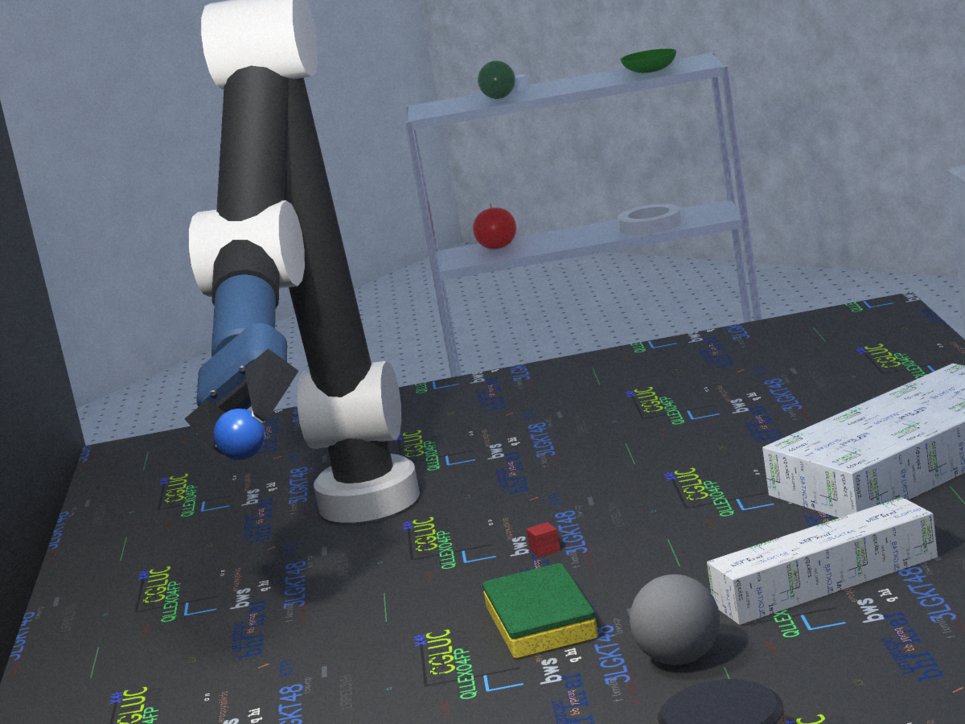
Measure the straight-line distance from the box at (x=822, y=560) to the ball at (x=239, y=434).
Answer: 0.46 m
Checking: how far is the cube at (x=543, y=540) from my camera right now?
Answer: 1.69 m
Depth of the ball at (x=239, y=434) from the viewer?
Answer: 1.50 m
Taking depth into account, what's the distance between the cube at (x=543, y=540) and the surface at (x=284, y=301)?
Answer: 3.87 m
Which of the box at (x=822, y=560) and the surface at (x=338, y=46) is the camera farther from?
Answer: the surface at (x=338, y=46)
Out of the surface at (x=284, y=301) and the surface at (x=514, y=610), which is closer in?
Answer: the surface at (x=514, y=610)
